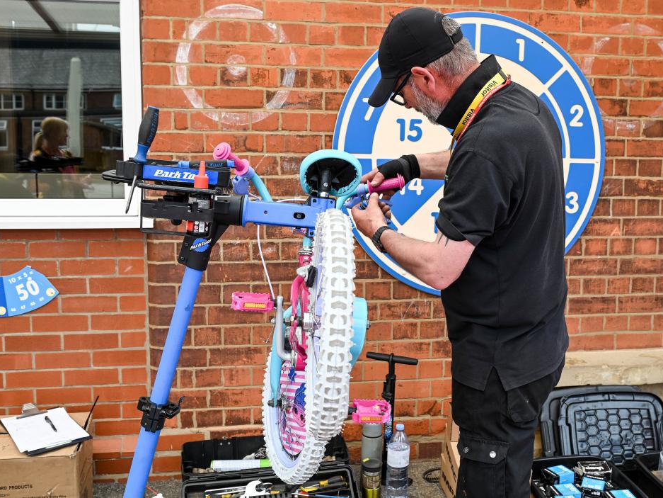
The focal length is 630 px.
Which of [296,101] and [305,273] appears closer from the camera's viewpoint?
[305,273]

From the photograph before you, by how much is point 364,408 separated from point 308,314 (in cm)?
56

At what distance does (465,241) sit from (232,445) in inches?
82.5

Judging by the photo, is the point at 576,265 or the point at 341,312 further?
the point at 576,265

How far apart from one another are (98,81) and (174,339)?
6.11 feet

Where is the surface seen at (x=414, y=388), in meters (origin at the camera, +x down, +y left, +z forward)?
(0.83, -0.49, 3.76)

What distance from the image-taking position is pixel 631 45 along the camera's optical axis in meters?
3.69

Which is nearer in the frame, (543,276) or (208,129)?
(543,276)

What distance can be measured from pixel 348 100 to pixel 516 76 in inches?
38.3

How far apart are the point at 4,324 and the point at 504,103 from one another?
283 cm

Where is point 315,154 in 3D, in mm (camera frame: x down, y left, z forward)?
(-307, 50, 2056)

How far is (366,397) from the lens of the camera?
370 cm

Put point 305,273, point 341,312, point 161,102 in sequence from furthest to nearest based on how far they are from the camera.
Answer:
point 161,102
point 305,273
point 341,312

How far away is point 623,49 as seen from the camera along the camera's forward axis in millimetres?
3679

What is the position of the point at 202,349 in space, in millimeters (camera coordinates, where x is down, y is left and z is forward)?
(555, 711, 3509)

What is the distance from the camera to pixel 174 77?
10.8 feet

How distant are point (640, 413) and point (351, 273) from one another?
2.76 meters

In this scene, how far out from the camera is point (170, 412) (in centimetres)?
222

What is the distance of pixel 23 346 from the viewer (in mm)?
3453

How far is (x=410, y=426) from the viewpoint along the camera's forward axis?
378 centimetres

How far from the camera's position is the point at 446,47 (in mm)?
2075

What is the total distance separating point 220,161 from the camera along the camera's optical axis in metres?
2.10

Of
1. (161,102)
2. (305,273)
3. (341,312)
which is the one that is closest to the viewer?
(341,312)
